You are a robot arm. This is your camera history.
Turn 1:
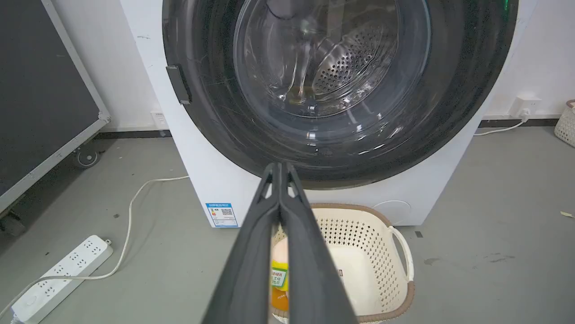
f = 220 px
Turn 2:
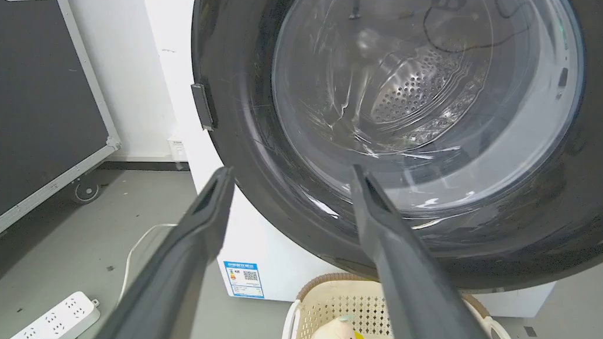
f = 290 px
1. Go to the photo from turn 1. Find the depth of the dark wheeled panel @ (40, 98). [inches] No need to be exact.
28
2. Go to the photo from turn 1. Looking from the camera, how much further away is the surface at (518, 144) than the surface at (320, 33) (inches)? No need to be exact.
21
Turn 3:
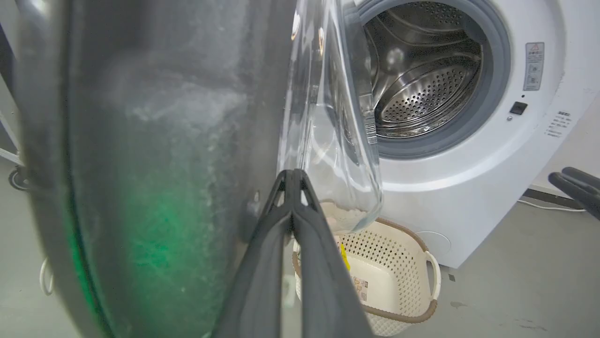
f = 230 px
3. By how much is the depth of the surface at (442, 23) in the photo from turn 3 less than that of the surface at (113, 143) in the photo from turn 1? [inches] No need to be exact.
21
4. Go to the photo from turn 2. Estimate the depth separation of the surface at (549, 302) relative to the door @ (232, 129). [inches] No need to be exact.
8
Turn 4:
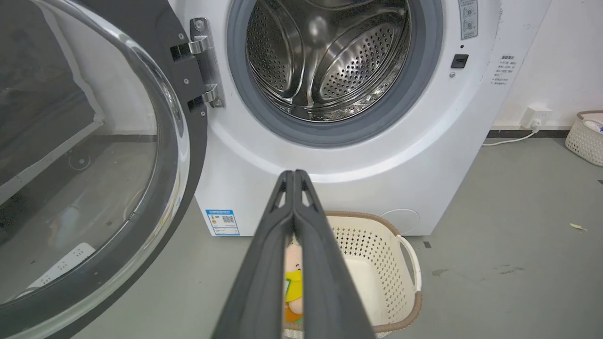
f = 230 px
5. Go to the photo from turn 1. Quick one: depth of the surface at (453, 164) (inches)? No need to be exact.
18
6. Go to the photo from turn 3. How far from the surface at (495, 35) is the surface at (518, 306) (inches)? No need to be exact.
27
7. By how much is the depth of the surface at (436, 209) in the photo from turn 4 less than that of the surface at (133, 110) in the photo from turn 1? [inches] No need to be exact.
19
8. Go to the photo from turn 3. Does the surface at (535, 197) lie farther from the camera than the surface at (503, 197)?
Yes.
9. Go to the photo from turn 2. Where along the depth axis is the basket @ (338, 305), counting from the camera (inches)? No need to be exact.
21
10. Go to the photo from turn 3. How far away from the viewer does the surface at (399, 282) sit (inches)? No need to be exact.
23
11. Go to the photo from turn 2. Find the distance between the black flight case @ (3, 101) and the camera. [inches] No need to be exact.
27
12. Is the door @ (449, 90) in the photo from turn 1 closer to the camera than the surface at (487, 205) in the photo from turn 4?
Yes.
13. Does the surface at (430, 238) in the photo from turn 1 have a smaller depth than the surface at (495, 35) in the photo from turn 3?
No.
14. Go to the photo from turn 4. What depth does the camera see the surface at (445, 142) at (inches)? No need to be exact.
17
